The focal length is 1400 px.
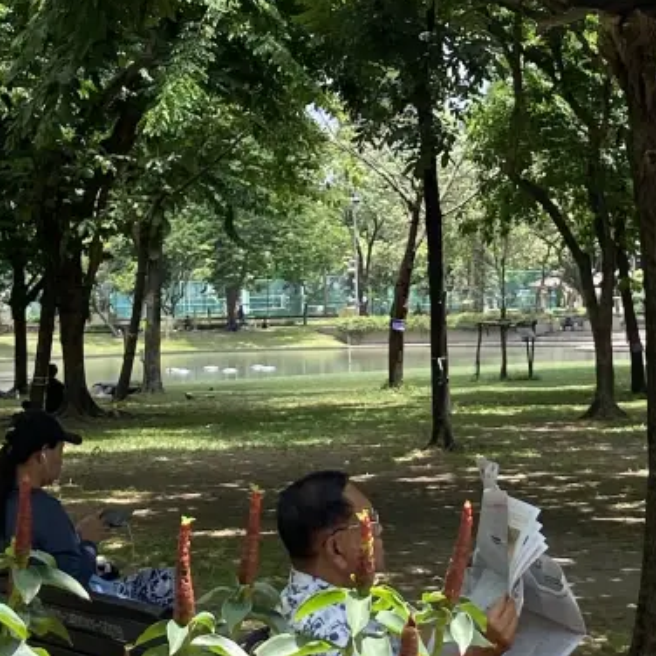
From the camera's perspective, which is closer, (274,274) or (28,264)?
(28,264)

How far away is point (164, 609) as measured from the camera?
3619 millimetres

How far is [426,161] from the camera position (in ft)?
45.0

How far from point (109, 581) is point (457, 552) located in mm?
3686

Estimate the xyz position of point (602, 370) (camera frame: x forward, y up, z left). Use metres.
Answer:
(17.52, -0.54, -3.47)

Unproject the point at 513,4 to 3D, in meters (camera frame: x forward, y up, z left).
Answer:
(5.93, 1.39, -0.79)

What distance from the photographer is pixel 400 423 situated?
17.9m

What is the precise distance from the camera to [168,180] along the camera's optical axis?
741 inches

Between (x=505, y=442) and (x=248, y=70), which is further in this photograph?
(x=248, y=70)

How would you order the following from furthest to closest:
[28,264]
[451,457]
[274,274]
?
1. [274,274]
2. [28,264]
3. [451,457]

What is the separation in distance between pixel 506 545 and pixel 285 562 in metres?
5.32

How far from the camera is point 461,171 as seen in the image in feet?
114

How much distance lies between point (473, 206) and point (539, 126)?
362 inches

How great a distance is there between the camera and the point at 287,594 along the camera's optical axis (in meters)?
3.39

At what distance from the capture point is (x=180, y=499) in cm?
1140

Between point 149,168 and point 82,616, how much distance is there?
569 inches

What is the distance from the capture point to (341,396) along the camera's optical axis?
24141mm

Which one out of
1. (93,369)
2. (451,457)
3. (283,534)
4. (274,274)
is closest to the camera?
(283,534)

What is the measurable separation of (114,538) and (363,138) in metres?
6.84

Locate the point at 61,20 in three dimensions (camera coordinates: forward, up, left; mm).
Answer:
(7355, 1607, 1385)

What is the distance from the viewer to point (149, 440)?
54.0 feet

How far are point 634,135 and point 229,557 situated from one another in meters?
4.19

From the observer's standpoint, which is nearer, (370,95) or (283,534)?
(283,534)
